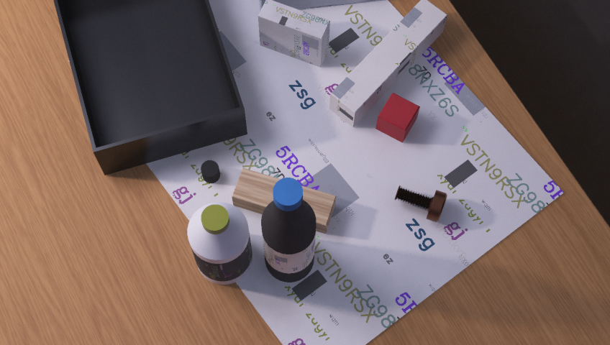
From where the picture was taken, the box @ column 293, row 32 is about 4.0 feet away.
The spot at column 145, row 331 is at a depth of 3.7 feet.
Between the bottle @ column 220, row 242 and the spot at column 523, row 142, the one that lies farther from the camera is the spot at column 523, row 142.
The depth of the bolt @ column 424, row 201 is 3.9 feet.
